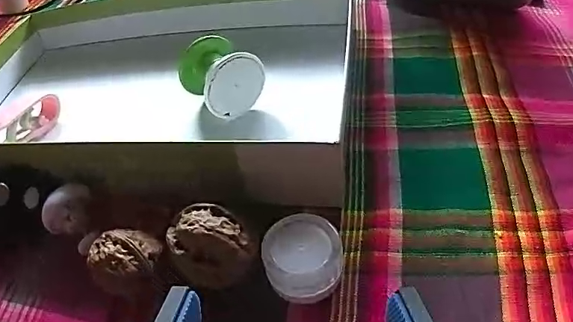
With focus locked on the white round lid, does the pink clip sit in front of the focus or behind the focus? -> Behind the focus.
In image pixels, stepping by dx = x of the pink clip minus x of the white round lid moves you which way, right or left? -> Left.
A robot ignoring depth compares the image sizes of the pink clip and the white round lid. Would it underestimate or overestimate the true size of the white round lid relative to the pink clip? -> Overestimate.
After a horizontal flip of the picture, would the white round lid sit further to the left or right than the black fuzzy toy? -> Left.
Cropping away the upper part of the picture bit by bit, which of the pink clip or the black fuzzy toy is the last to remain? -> The black fuzzy toy.
